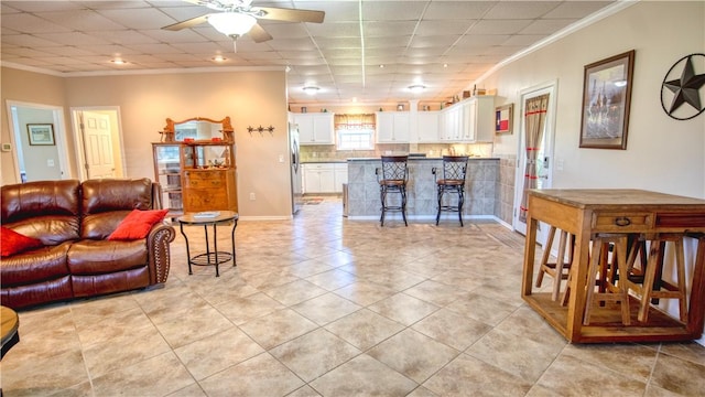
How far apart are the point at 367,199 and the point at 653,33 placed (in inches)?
164

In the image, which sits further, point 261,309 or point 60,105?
point 60,105

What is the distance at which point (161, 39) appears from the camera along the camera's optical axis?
4.09 metres

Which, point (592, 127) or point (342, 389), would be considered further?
point (592, 127)

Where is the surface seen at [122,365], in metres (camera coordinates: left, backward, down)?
(1.40, -2.07, 1.01)

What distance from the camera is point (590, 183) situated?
339cm

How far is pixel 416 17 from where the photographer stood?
3434 mm

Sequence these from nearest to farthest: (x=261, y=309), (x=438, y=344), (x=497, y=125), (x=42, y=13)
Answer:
1. (x=438, y=344)
2. (x=261, y=309)
3. (x=42, y=13)
4. (x=497, y=125)

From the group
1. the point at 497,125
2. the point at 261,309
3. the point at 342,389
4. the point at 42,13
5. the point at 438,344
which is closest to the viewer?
the point at 342,389

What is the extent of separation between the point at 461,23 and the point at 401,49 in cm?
106

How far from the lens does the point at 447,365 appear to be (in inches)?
79.9

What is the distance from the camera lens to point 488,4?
315cm

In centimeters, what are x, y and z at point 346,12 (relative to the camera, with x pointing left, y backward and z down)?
(6, -331, -180)

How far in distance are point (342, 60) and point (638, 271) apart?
4.31 meters

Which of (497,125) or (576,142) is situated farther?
(497,125)

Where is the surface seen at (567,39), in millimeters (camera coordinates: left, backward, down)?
(-2378, -3768, -1757)

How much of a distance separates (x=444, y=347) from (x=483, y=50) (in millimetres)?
4074

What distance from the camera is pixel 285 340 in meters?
2.32

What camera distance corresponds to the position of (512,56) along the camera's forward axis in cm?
503

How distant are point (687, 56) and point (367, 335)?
9.70 ft

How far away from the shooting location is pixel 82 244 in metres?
2.98

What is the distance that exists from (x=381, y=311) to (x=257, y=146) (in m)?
4.22

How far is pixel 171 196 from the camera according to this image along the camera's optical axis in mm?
6070
